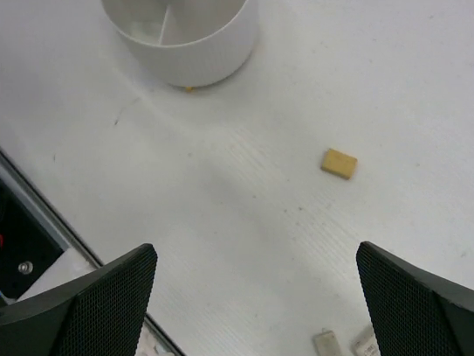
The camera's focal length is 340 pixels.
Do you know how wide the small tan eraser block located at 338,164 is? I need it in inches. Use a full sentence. To grasp the small tan eraser block located at 338,164, the gripper must open about 0.9in.
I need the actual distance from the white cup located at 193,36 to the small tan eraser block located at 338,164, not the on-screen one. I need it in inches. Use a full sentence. Measured in 3D, the distance from the white cup located at 193,36 to the small tan eraser block located at 338,164 is 7.5in.
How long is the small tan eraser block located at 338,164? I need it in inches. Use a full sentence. The span of the small tan eraser block located at 338,164 along its longest direction is 1.3in.
